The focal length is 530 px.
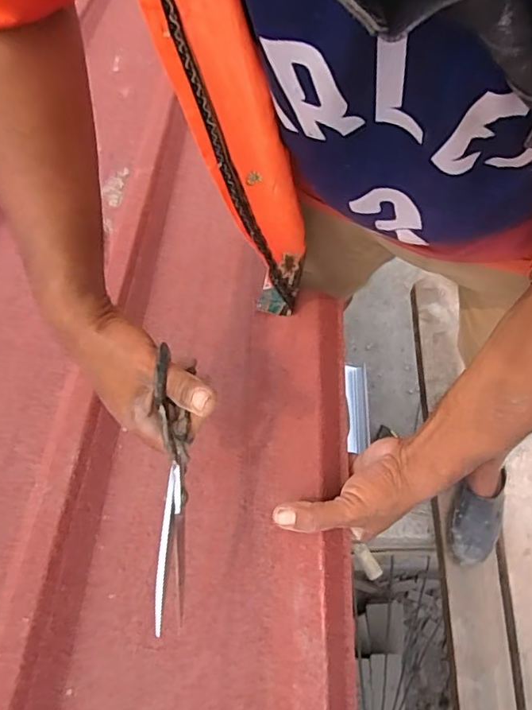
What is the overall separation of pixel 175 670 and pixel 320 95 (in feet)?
1.454

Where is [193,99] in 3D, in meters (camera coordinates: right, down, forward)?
(-0.042, -0.154, 0.345)

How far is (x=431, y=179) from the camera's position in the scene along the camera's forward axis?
34.0 cm

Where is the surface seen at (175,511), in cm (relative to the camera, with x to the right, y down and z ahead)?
(-7.3, 12.8, 43.8)

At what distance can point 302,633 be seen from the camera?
1.372 ft

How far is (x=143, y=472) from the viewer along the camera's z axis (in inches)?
22.23

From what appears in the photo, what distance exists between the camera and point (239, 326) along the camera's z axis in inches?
27.11

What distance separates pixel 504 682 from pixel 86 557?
91.7cm

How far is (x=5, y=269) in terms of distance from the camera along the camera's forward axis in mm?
782

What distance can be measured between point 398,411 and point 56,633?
55.83 inches

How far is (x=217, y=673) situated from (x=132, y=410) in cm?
23.1

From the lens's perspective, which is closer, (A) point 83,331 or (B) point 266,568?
(A) point 83,331

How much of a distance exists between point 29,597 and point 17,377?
0.271 m

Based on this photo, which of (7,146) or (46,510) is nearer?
(7,146)

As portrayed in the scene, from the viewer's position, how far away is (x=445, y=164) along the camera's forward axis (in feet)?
0.968

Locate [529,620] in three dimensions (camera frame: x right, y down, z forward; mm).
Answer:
(546, 551, 1021)

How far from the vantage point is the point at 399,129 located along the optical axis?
0.995 feet

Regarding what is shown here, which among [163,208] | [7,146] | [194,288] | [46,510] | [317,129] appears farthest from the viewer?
[163,208]

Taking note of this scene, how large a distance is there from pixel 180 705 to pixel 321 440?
0.255m

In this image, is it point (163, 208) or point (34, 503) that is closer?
point (34, 503)

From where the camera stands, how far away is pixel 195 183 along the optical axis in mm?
881

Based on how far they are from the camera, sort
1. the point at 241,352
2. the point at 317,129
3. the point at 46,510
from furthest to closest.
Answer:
the point at 241,352
the point at 46,510
the point at 317,129

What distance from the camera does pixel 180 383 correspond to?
416 millimetres
